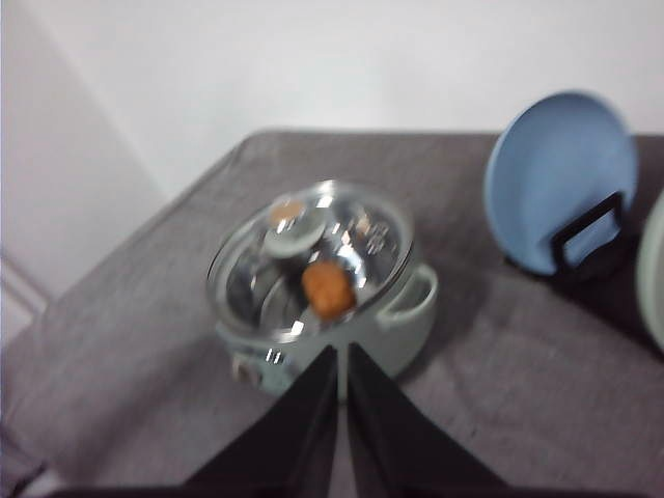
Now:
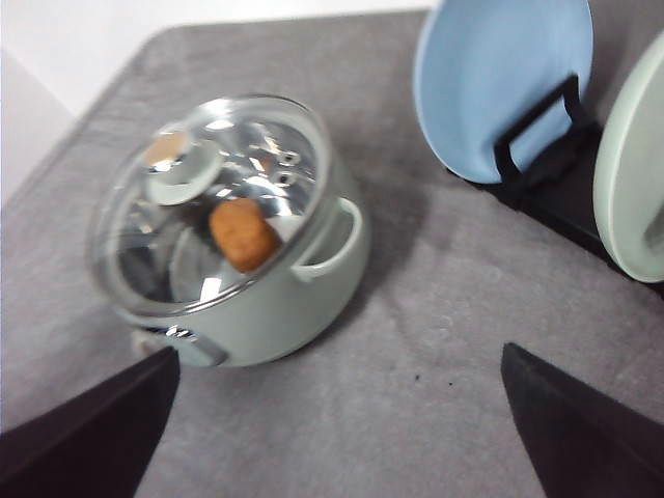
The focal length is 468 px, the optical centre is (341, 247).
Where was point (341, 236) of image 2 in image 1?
[417, 297]
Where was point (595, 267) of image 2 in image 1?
[639, 355]
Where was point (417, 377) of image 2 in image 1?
[474, 432]
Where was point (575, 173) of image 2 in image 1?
[621, 275]
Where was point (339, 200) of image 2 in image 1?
[419, 267]
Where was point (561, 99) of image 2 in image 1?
[610, 212]
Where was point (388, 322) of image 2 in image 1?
[448, 383]
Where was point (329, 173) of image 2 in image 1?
[413, 245]
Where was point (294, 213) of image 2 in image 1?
[369, 282]
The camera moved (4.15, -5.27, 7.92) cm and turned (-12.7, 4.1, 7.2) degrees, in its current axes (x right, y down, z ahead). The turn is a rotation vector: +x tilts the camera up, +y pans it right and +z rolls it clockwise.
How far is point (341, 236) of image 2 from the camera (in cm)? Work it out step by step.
Same point in image 1: (417, 297)
Lens distortion: small
With the camera's turn undone = (417, 297) rotated by (12.7, -4.1, -7.2) degrees = (382, 185)
Parallax in y = 185 - 236 = -51 px
Pixels from centre = 185 - 247 = -62 px
Depth = (focal length * move down - pixels from centre * move ahead) / parallax = (468 * (-5.27) - (-62) * 7.92) / (-51) = (-2466.36 - (-491.04)) / (-51) = -1975.32 / (-51) = 38.7 cm
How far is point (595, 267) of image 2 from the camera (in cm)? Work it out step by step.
Same point in image 1: (639, 355)
Lens distortion: small
With the camera's turn undone = (639, 355) rotated by (12.7, -4.1, -7.2) degrees = (594, 214)
Parallax in y = 214 - 267 = -53 px
Pixels from centre = 214 - 247 = -33 px
Depth = (focal length * move down - pixels from centre * move ahead) / parallax = (468 * (-5.27) - (-33) * 7.92) / (-53) = (-2466.36 - (-261.36)) / (-53) = -2205 / (-53) = 41.6 cm
